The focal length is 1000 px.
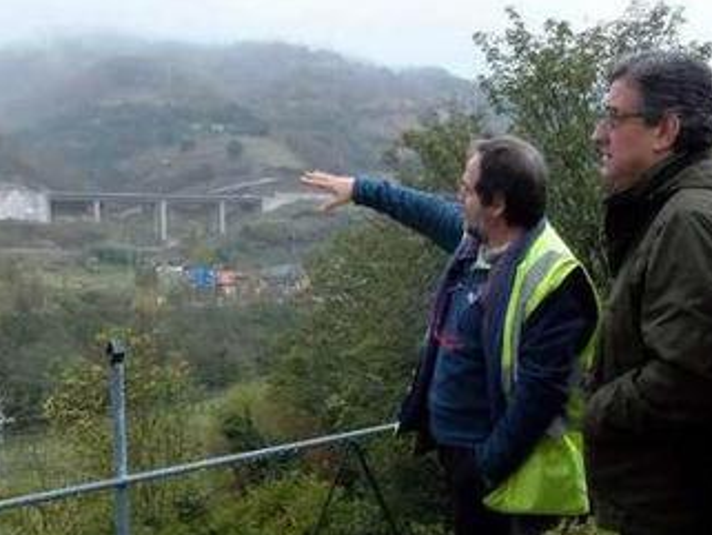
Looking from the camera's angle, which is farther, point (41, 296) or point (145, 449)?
point (41, 296)

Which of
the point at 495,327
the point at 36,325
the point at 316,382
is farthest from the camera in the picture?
the point at 36,325

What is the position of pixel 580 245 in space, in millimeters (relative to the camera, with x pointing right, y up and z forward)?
(4383, 422, 19234)

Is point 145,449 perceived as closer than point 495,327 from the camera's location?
No

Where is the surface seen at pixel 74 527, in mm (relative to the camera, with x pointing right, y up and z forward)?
(-7823, -7298, 28351)

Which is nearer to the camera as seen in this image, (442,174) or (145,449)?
(442,174)

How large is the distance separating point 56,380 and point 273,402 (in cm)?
920

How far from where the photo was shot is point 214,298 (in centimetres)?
4576

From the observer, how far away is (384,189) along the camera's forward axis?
11.8 ft

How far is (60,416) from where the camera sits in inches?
1253

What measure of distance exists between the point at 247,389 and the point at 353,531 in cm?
1428

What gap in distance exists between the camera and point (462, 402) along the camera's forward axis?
280 cm

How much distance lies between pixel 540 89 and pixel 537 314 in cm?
2032

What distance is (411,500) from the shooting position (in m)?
21.5

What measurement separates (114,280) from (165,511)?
2666 cm

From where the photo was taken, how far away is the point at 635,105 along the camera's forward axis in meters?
2.17

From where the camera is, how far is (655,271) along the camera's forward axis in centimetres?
194

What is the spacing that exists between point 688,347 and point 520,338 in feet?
2.48

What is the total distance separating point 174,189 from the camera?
79289mm

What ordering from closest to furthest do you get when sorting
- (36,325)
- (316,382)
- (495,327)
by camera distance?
1. (495,327)
2. (316,382)
3. (36,325)

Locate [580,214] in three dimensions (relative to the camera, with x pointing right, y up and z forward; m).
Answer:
(4.48, 1.05, 19.70)

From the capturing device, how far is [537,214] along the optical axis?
8.94ft

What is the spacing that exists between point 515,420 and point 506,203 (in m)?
0.61
